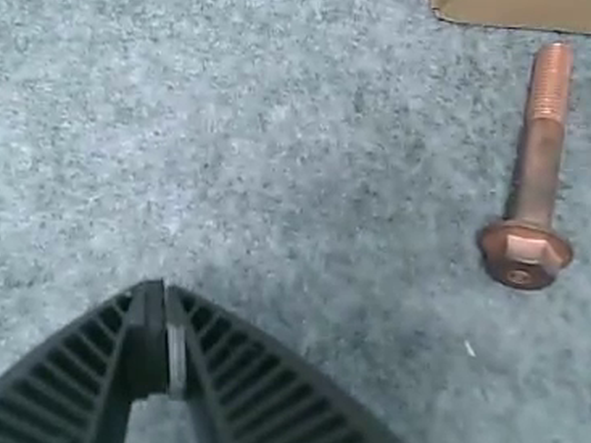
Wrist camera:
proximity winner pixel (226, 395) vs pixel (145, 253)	pixel (226, 395)
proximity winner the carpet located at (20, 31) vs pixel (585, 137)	the carpet located at (20, 31)
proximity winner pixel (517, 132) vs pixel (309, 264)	pixel (309, 264)
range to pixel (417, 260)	0.187 meters
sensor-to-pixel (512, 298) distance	0.190 meters
